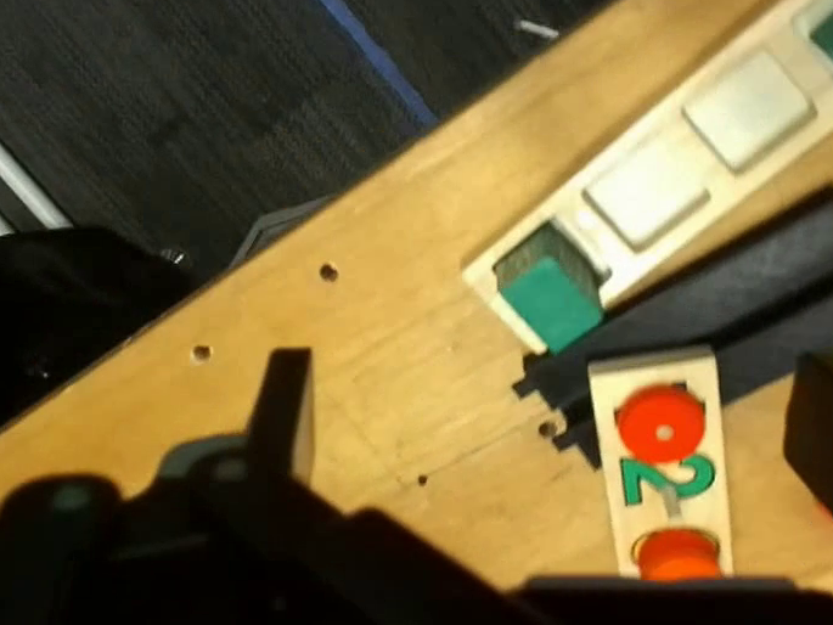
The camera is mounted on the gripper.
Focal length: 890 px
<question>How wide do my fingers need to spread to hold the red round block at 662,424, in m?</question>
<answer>0.037 m</answer>
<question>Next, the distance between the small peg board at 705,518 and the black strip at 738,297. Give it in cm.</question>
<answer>10.9 cm</answer>
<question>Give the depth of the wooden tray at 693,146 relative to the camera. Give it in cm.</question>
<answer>36.4 cm</answer>
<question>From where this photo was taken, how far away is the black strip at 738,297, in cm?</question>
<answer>38.3 cm</answer>
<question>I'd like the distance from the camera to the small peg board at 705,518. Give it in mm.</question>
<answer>416 mm</answer>
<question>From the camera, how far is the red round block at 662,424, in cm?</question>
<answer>38.4 cm</answer>
